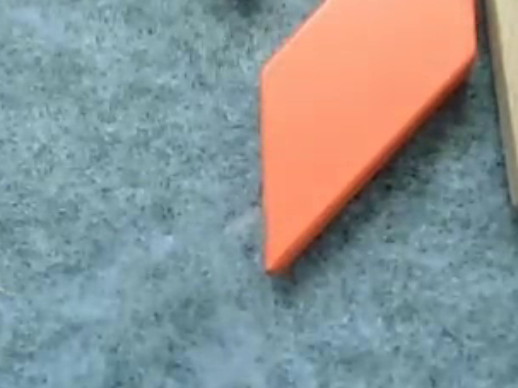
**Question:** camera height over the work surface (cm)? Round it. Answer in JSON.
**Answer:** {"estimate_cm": 13}

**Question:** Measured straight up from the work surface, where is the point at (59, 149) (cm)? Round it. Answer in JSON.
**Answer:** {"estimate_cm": 0}

